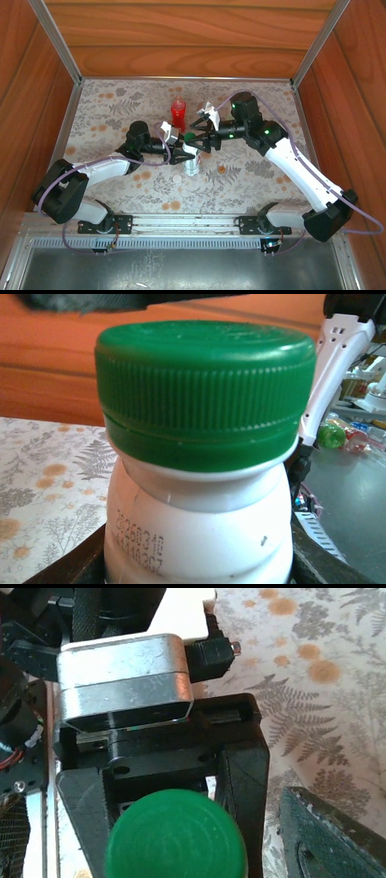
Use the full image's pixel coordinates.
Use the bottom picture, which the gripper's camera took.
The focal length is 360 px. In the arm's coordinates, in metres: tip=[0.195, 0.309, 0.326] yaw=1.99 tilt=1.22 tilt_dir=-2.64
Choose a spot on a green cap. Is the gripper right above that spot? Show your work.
Green cap: pixel (175, 850)
Going straight down, the gripper lands at: (159, 818)
Gap right in the picture ≈ 0.004 m
Gap up in the picture ≈ -0.008 m
Picture right, in the arm's axes = (cos(yaw), sin(yaw)) = (cos(1.99), sin(1.99)) = (-0.407, 0.913)
Picture up, in the arm's axes = (-sin(yaw), cos(yaw)) = (-0.913, -0.407)
Move = gap right * picture right + gap up * picture up = 0.004 * (-0.407, 0.913) + (-0.008) * (-0.913, -0.407) = (0.006, 0.007) m
New position = tip + move = (0.195, 0.309) + (0.006, 0.007) = (0.201, 0.316) m
Length of the move = sqrt(0.006^2 + 0.007^2) = 0.009 m
Lined up (within 0.02 m)? 0.009 < 0.02, so yes
